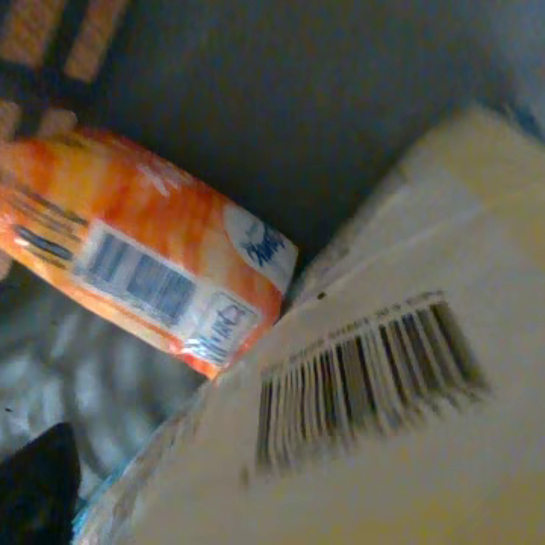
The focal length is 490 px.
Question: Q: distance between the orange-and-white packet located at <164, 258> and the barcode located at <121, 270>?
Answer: 10 mm

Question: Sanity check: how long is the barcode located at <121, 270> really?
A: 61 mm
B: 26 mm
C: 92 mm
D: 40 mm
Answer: B

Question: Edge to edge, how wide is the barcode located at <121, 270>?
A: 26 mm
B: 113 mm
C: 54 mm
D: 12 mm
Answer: D

